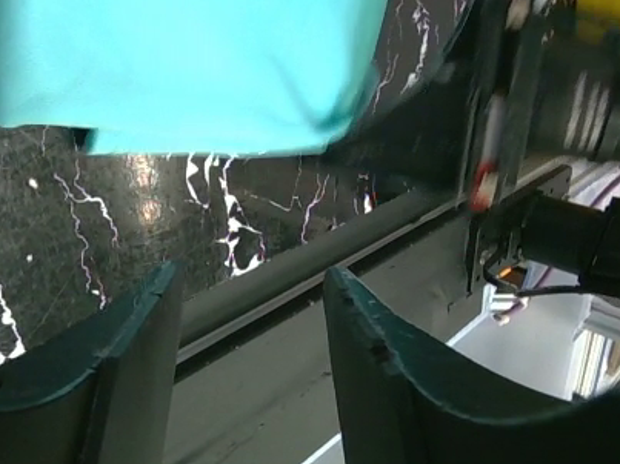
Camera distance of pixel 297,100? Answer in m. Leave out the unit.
0.283
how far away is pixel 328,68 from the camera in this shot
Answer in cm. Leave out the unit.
29.1
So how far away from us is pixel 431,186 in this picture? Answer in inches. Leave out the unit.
12.1
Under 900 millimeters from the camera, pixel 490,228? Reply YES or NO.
YES
